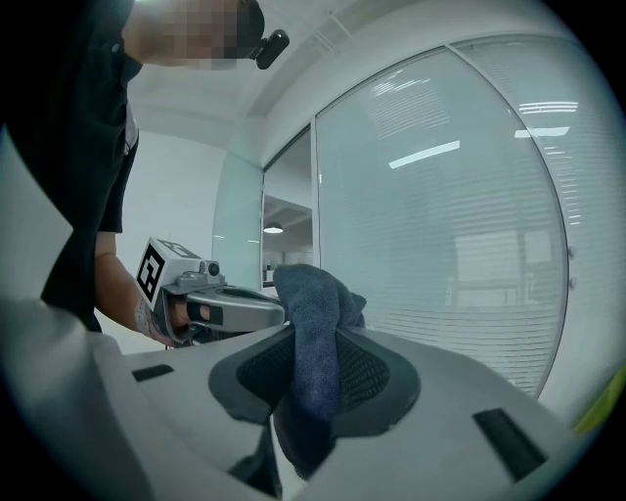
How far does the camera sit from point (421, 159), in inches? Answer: Roughly 18.0 inches from the viewpoint.
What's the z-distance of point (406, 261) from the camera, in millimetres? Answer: The camera is 510 millimetres from point (406, 261).
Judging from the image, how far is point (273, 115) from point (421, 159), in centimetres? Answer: Somewhere around 208.7 centimetres.
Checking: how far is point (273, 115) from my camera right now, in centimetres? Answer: Around 157.2 centimetres.
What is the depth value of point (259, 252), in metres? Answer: 1.628 metres from the camera.
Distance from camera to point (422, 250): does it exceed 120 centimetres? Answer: no
